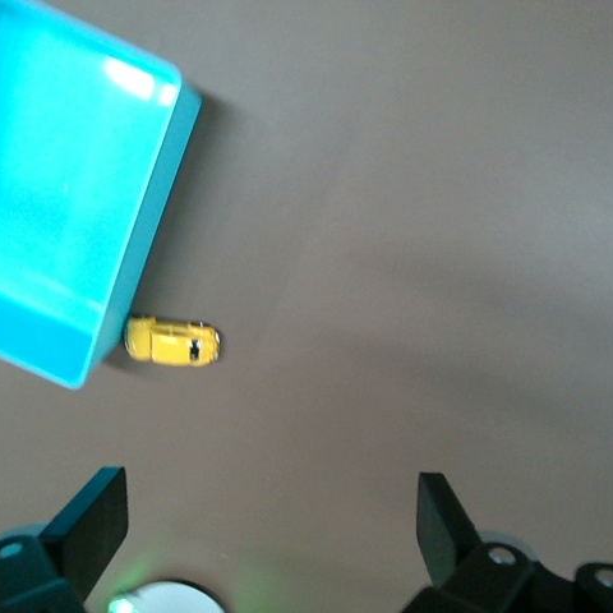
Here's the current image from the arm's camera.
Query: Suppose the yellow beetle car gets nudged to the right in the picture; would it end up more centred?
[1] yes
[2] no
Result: [1] yes
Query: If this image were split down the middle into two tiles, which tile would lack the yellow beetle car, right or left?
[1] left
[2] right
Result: [2] right
